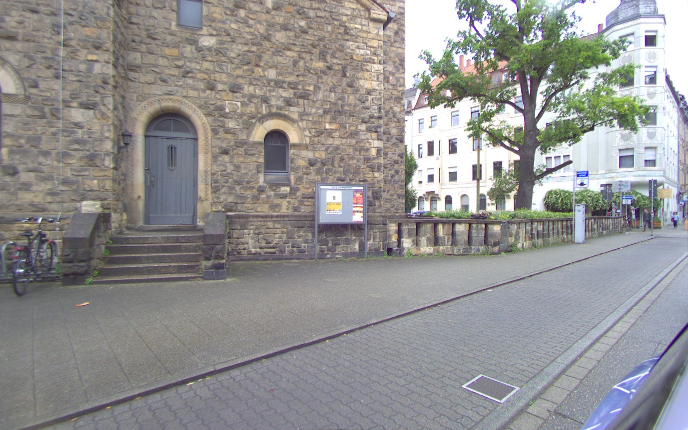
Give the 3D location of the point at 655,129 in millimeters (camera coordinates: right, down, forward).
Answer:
(28486, -7033, 32021)

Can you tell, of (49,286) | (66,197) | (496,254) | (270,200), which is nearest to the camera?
(49,286)

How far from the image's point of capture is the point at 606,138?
34745 millimetres

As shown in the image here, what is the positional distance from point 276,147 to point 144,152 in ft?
12.3

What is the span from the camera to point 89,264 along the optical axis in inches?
243

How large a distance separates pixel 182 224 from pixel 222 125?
2604 mm

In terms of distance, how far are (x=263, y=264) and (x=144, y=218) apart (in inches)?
125

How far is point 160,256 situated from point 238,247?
226 centimetres

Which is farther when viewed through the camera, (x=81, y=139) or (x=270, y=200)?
(x=270, y=200)

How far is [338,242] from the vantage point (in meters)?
9.75

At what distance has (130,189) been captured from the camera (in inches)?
331

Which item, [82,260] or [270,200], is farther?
[270,200]

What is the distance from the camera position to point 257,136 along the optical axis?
9.26 meters

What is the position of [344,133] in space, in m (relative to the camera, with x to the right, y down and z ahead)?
(0.15, -2.07, 9.93)

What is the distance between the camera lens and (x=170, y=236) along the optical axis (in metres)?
7.60

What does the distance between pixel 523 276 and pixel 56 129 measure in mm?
10140

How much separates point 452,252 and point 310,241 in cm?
444

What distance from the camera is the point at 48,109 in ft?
23.2

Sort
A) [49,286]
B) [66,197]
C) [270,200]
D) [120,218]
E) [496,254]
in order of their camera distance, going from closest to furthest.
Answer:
[49,286] < [66,197] < [120,218] < [270,200] < [496,254]

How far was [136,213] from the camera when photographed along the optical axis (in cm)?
845

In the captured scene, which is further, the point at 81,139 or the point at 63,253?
the point at 81,139

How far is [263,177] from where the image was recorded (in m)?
9.40

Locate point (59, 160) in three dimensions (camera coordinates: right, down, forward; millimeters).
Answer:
(-5580, -963, 7085)
